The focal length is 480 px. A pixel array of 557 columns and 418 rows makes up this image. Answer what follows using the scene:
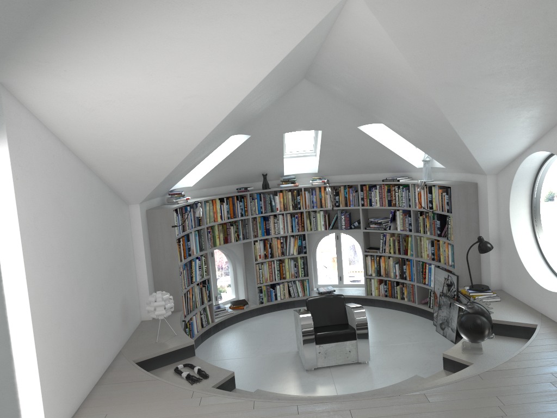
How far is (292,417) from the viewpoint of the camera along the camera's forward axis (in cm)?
363

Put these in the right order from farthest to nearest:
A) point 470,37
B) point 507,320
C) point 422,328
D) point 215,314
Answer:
1. point 215,314
2. point 422,328
3. point 507,320
4. point 470,37

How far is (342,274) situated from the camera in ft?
28.0

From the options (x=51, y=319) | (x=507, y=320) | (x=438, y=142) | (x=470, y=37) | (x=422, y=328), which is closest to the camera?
(x=470, y=37)

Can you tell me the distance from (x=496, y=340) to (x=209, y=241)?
410 centimetres

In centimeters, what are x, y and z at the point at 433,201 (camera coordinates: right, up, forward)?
(221, -10, 688)

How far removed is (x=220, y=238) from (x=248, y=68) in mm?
4540

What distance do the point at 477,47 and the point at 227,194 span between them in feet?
16.4

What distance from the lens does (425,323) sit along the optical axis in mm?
7044

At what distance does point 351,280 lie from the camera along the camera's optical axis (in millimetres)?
32715

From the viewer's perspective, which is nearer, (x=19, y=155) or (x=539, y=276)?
(x=19, y=155)

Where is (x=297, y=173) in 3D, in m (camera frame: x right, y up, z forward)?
(0.33, 0.36, 8.19)

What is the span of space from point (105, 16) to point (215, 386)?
344 cm

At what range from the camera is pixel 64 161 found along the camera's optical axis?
4159 millimetres

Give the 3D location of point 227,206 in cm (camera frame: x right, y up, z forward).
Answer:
(-81, -19, 757)

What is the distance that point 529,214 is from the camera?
5.80 meters

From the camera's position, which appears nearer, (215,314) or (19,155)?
(19,155)

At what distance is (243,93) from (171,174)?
1.98 meters

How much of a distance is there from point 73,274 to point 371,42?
309 centimetres

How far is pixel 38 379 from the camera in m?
3.43

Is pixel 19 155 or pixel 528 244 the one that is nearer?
pixel 19 155

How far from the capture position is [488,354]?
4.78 m

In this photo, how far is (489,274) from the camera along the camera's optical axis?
6173 millimetres
